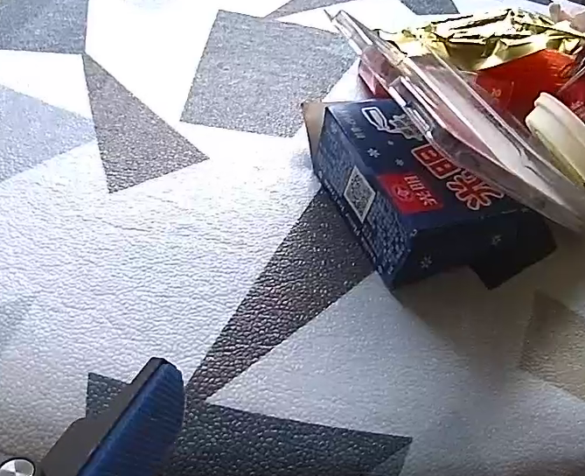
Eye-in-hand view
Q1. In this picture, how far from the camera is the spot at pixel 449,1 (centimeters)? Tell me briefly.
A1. I'd estimate 48.5 centimetres.

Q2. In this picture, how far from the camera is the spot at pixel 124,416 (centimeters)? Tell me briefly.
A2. I'd estimate 9.5 centimetres.

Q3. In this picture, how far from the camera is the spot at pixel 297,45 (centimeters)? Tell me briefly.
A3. I'd estimate 36.5 centimetres.

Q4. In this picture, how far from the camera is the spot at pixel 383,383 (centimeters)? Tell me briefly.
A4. I'd estimate 20.1 centimetres.

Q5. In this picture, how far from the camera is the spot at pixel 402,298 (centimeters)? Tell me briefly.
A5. I'd estimate 23.0 centimetres.

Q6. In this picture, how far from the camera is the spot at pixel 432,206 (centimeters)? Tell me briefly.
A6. I'd estimate 21.7 centimetres.

